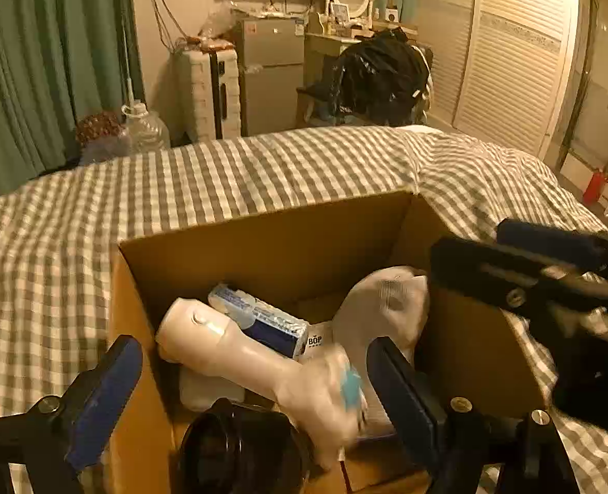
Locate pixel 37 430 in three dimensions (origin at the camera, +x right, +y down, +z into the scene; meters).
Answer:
(-0.063, 0.046, 0.047)

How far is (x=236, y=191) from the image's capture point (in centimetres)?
34.1

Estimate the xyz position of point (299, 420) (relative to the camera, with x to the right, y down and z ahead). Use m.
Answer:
(0.000, 0.101, 0.166)

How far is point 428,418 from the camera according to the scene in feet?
0.236

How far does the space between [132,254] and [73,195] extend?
0.718 feet

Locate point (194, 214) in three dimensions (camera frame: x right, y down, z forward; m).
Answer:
(-0.110, -0.034, 0.309)

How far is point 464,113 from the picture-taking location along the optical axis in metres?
2.216

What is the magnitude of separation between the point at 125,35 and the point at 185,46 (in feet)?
1.340

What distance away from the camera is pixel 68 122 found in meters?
1.493

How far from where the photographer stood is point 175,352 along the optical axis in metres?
0.177

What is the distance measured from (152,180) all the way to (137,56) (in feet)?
5.766

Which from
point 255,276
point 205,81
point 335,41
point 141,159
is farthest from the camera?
point 335,41

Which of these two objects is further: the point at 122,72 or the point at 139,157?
the point at 122,72

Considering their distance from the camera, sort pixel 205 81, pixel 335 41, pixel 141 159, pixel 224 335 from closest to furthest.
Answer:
pixel 224 335, pixel 141 159, pixel 205 81, pixel 335 41

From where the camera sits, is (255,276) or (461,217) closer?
(255,276)

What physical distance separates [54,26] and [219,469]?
217.4cm

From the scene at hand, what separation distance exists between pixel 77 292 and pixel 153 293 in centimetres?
8.7

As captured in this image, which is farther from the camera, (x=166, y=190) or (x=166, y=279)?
(x=166, y=190)

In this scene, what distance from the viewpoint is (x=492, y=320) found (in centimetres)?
16.9

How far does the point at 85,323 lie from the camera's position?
0.206 m

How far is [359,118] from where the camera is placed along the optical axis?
1.317 meters

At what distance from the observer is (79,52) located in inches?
50.97

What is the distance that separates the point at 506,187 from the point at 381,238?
257mm
